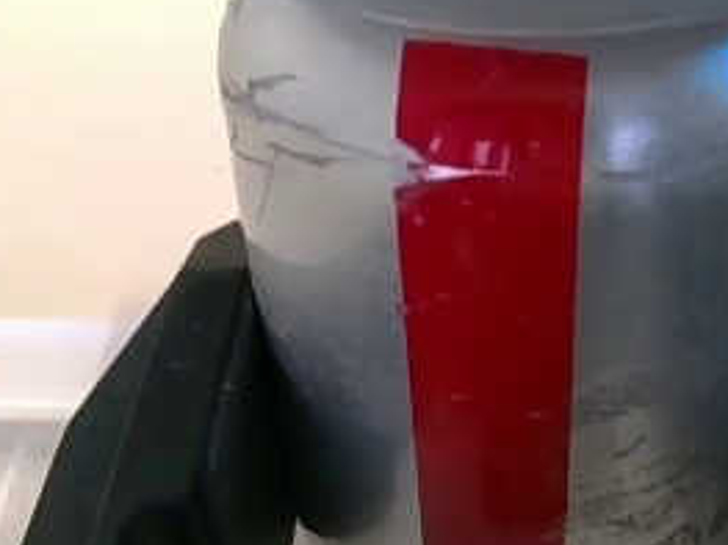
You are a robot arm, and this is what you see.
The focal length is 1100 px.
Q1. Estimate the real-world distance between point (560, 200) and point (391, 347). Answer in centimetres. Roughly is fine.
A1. 2 centimetres

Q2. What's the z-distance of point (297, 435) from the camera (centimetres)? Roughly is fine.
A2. 11 centimetres

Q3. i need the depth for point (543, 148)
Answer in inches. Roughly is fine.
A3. 3 inches

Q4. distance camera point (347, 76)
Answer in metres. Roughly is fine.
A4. 0.08 metres

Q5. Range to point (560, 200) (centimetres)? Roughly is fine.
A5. 8 centimetres

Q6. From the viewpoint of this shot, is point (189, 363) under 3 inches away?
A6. no

